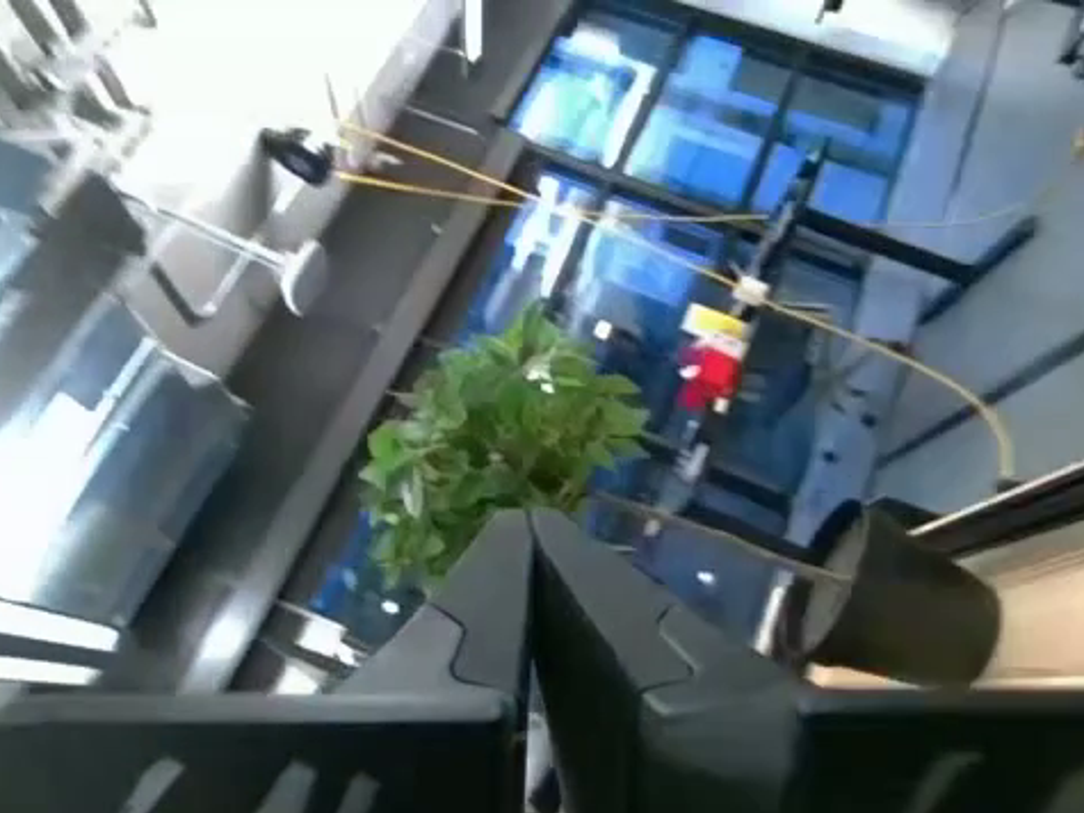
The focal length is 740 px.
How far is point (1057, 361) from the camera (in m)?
2.337
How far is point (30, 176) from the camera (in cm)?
255.0
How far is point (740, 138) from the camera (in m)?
4.542
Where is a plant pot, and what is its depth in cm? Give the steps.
Position in the image: (902, 626)
Edges: (845, 584), (986, 659)
Apparent size = sqrt((986 - 845)^2 + (659 - 584)^2) = 160 px
True size: about 10.2 cm
Distance from the camera = focal length * true size / apparent size = 740 * 10.2 / 160 = 47.2 cm
